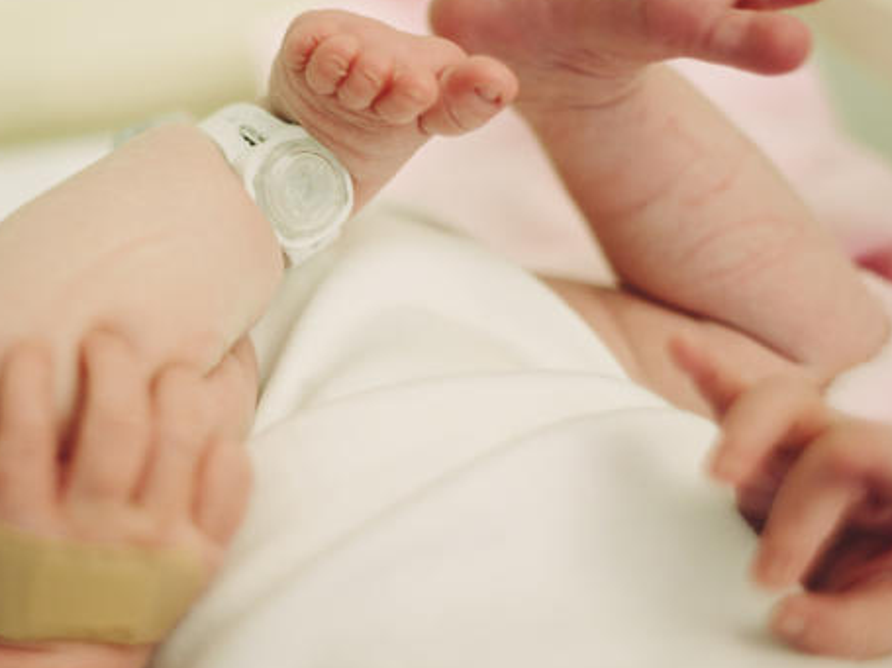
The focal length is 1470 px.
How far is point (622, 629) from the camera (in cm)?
25.6
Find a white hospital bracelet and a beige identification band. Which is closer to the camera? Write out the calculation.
White hospital bracelet: pixel (285, 177), depth ≈ 29.5 cm
Beige identification band: pixel (75, 588), depth ≈ 23.4 cm
Compare the depths: 23.4 < 29.5
Closer: beige identification band
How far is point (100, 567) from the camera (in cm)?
23.2
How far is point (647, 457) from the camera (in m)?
0.27
